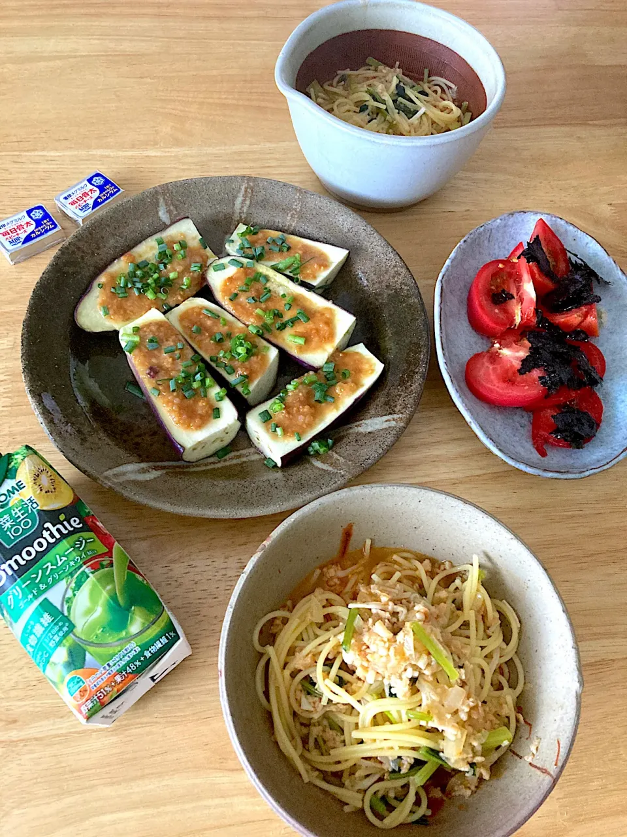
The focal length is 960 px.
Q1. Could you tell me whether the dried black seaweed flake at pixel (558, 361) would fit into a gap 2 centimetres wide? True or false?
A1. false

Q2. Could you tell me whether the spaghetti noodle dish at pixel (391, 681) would fit into a gap 22 centimetres wide? True or false?
A2. true

Q3. Could you tell me whether the gray ceramic plate at pixel (132, 427) would fit into a gap 50 centimetres wide? True or false?
A3. true

Q4. How far is the halved eggplant at pixel (178, 387) located from the spaghetti noodle dish at pixel (391, 681)? (in cm) Round it. Write numbers in words.
A4. twenty-two centimetres

